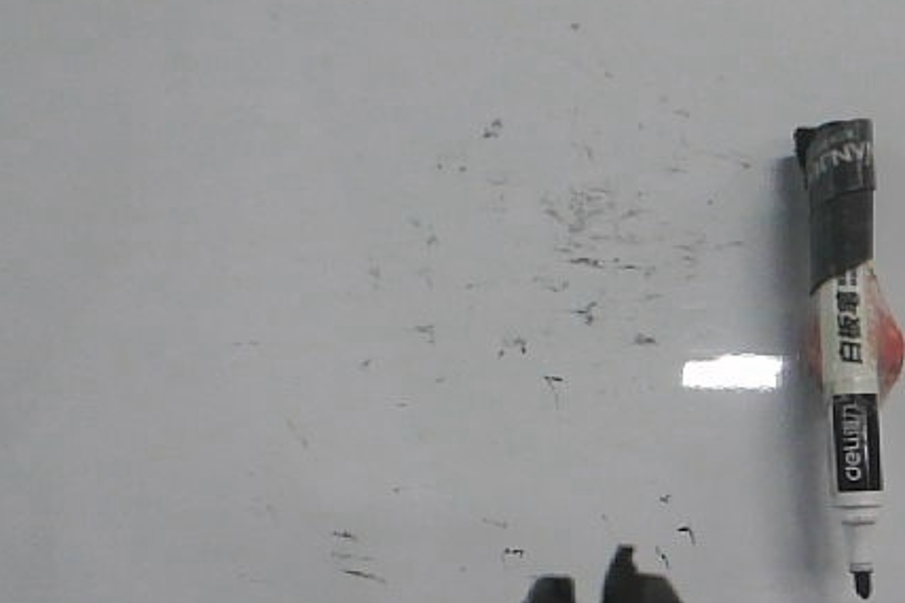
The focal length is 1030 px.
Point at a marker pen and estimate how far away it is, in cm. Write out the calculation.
Pixel: (838, 149)
Opposite edges: (833, 123), (862, 598)
Apparent size = sqrt((862 - 833)^2 + (598 - 123)^2) = 476 px
Real size: about 13.9 cm
Distance from the camera = focal length * real size / apparent size = 1030 * 13.9 / 476 = 30.1 cm
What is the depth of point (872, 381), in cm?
30.0
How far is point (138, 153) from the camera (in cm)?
33.3
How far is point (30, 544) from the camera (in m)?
0.327
